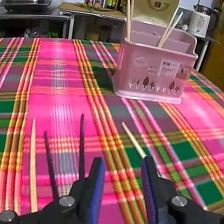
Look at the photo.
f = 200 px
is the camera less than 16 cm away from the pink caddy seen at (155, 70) no
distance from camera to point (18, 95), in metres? roughly 0.326 m
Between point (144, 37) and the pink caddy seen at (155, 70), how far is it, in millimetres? roughly 69 mm
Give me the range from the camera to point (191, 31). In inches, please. roughly 51.8 in
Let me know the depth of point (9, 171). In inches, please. roughly 8.0 in
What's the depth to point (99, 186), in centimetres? roughly 9.6 cm
